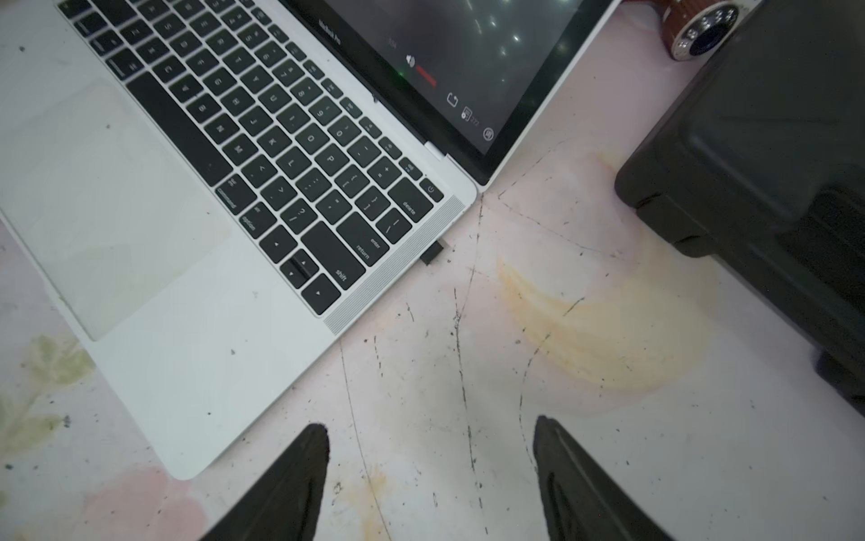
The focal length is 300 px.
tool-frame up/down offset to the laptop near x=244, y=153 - 6.2 cm up
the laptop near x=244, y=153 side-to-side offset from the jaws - 11.6 cm left
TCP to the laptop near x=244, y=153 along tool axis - 13.4 cm
